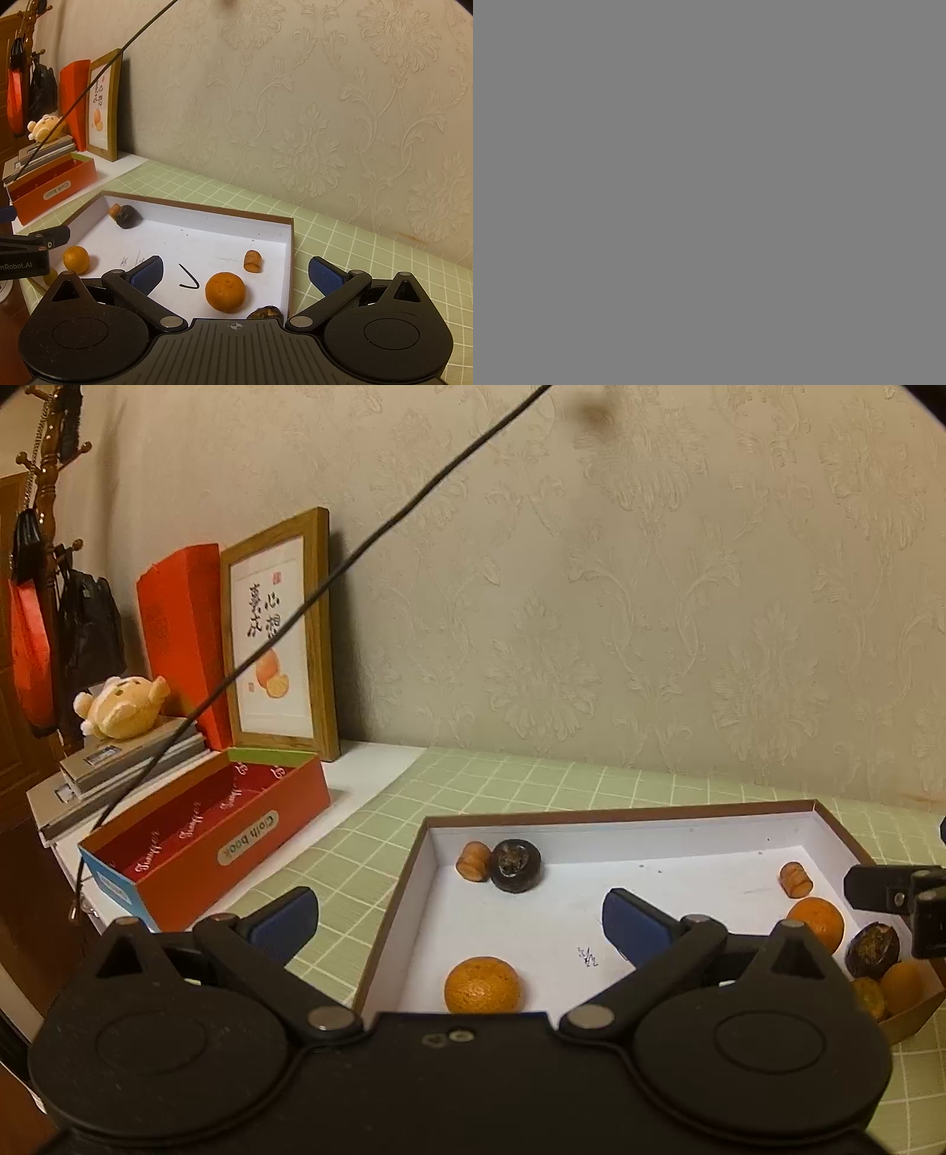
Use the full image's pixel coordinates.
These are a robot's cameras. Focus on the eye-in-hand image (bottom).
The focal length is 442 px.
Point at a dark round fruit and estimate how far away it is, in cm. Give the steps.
Pixel: (516, 864)
Opposite edges: (487, 866), (542, 866)
Size in the image = 542 - 487 = 55 px
Physical size: about 3.8 cm
Depth = focal length * physical size / size in the image = 442 * 3.8 / 55 = 30.5 cm
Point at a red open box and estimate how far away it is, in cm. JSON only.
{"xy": [207, 840], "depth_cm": 31.4}
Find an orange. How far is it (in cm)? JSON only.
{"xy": [484, 985], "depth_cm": 20.3}
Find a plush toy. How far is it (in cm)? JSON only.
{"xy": [122, 704], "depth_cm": 57.6}
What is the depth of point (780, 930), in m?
0.079
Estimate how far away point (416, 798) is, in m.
0.447
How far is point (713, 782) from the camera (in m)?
0.408
